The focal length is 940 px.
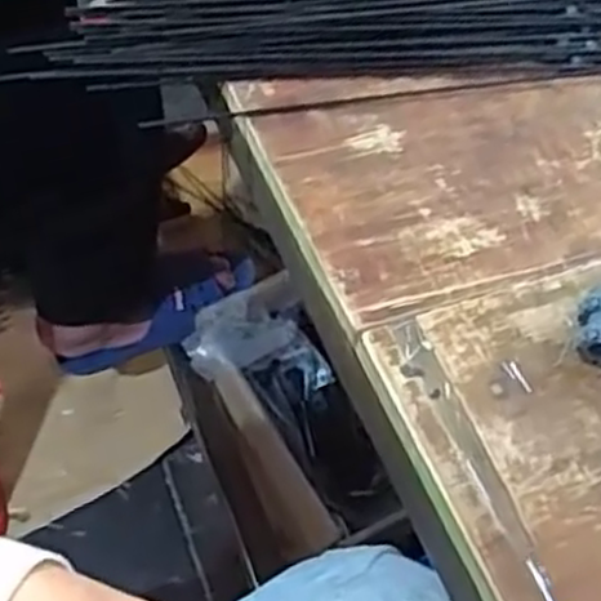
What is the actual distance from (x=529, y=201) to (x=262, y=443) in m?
0.588

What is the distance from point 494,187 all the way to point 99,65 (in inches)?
9.20

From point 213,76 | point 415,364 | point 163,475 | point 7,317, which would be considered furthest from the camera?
point 7,317

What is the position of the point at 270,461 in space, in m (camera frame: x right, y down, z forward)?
(-0.033, 0.172, 1.028)

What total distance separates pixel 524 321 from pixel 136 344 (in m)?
0.698

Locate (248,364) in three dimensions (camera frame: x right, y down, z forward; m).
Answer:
(-0.057, 0.069, 1.033)

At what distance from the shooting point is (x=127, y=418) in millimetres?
1244

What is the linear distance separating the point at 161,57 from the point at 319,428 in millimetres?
573

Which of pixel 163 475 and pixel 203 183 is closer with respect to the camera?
pixel 163 475

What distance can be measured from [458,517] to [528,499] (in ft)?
0.101

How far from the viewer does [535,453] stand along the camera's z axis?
0.418 meters

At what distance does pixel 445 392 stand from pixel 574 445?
0.060m

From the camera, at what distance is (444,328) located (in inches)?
17.84

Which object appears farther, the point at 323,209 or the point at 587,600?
the point at 323,209

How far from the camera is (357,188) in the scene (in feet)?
1.640

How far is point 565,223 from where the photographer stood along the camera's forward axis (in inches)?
19.67

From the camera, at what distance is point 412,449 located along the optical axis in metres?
0.422

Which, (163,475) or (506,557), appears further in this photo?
(163,475)

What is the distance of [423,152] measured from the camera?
0.519 meters

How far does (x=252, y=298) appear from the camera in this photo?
1069 millimetres

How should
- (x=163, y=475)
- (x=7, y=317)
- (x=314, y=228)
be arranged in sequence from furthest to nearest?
(x=7, y=317), (x=163, y=475), (x=314, y=228)

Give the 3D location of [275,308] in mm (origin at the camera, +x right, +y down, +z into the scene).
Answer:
(-29, 9, 1091)

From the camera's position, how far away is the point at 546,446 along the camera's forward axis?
1.379 ft
